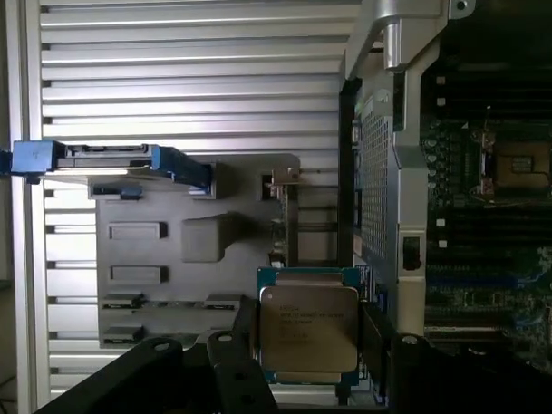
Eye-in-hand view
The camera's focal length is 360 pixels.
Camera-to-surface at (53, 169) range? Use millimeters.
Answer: 228 mm
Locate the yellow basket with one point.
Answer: yellow basket not found
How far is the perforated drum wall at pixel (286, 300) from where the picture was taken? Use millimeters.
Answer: not in view
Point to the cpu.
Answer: (308, 326)
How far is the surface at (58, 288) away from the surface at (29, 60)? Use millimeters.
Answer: 253 mm
